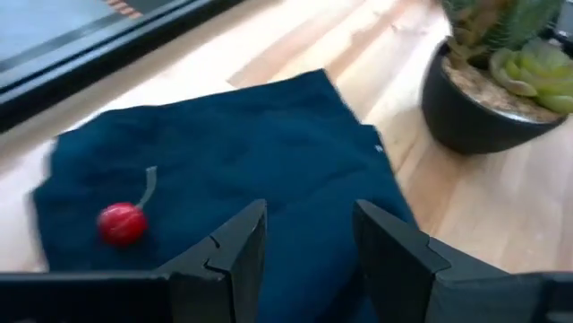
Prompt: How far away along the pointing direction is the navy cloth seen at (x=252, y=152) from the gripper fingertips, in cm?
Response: 10.0 centimetres

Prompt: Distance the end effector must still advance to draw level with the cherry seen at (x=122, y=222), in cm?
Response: 3.9 centimetres

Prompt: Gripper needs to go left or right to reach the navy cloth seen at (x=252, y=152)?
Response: left

